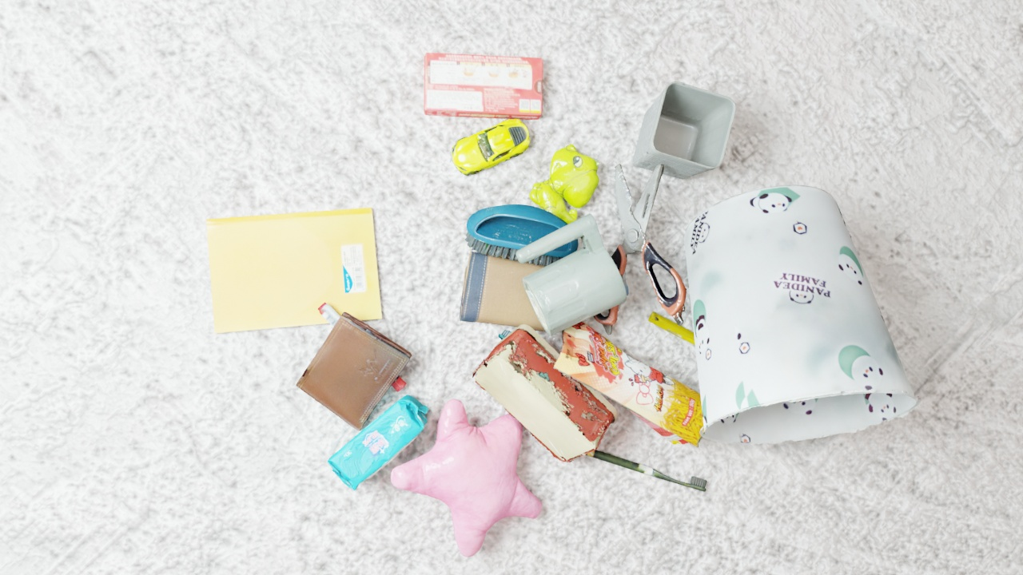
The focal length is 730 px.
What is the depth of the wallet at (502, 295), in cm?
93.9
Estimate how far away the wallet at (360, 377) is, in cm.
90.2
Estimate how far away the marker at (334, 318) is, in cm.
91.8
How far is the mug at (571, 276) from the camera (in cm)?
88.5
